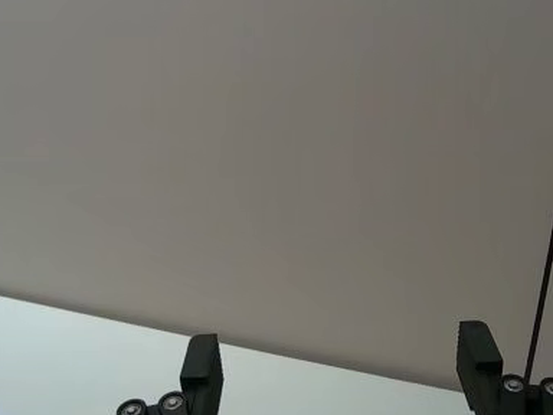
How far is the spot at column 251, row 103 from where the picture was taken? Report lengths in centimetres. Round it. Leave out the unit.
42
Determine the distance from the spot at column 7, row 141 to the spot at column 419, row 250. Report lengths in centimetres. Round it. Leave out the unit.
37
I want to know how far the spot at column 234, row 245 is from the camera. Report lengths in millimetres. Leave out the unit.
463
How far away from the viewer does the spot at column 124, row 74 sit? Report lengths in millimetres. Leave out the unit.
446
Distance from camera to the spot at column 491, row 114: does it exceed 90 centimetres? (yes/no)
no
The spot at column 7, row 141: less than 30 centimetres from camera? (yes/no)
no
